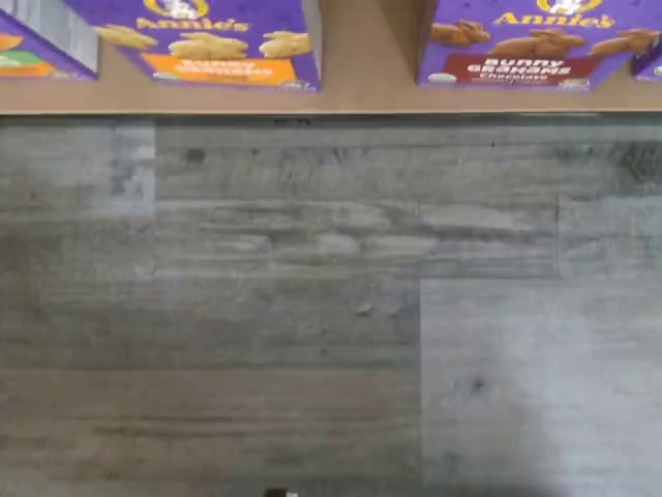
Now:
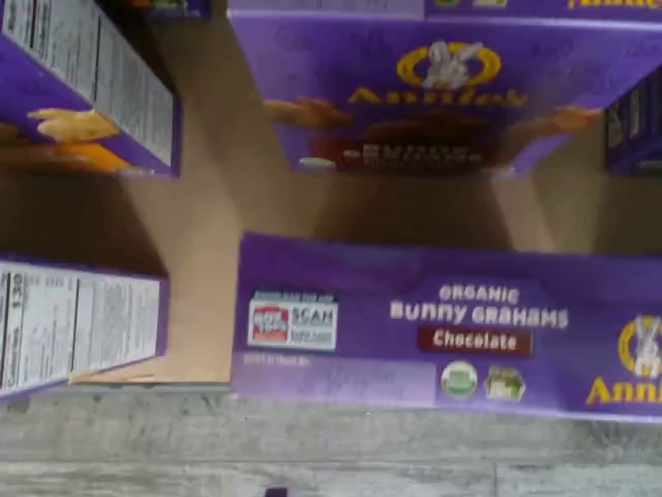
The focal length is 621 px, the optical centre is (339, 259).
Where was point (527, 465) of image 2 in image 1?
[581, 197]
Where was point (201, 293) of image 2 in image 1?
[346, 47]
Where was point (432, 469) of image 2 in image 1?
[509, 201]
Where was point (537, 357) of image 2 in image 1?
out of view
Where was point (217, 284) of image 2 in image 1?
[358, 39]
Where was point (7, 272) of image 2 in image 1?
out of view
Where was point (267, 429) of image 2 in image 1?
[382, 174]
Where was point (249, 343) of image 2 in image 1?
out of view
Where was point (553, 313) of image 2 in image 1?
out of view
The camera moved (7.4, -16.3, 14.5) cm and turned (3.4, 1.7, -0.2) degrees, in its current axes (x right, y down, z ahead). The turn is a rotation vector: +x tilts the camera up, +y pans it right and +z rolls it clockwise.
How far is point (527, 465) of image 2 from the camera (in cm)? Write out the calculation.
Match in image 1: (581, 197)
Lens distortion: small
Without the rotation = (581, 197) rotated by (-3.4, -1.7, 0.2) degrees = (559, 235)
Shift in y = 235 - 465 = -230 px
Pixels from centre = 235 - 259 = -24 px
Depth = (focal length * move down - pixels from centre * move ahead) / shift = (621 * (-16.3) - (-24) * 14.5) / (-230) = (-10122.3 - (-348)) / (-230) = -9774.3 / (-230) = 42.5 cm
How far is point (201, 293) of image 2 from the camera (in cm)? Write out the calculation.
Match in image 1: (346, 47)
Lens distortion: small
Without the rotation = (346, 47) rotated by (-3.4, -1.7, 0.2) degrees = (328, 87)
Shift in y = 87 - 293 = -206 px
Pixels from centre = 87 - 259 = -172 px
Depth = (focal length * move down - pixels from centre * move ahead) / shift = (621 * (-16.3) - (-172) * 14.5) / (-206) = (-10122.3 - (-2494)) / (-206) = -7628.3 / (-206) = 37.0 cm
